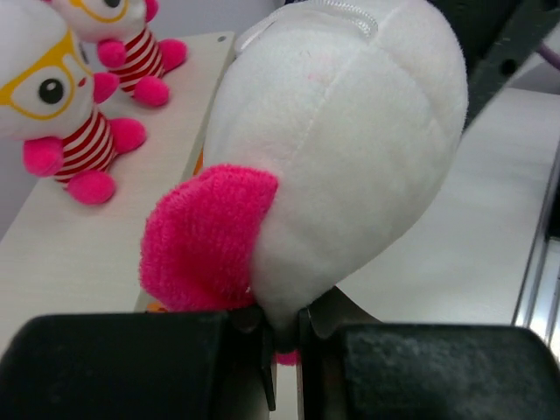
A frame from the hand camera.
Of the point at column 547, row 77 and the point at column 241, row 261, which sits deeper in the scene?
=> point at column 547, row 77
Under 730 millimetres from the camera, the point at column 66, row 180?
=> Yes.
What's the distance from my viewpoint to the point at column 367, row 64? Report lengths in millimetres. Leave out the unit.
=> 77
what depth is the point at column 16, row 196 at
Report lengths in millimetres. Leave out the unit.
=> 544
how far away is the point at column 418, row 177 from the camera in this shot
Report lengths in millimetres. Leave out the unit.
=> 86
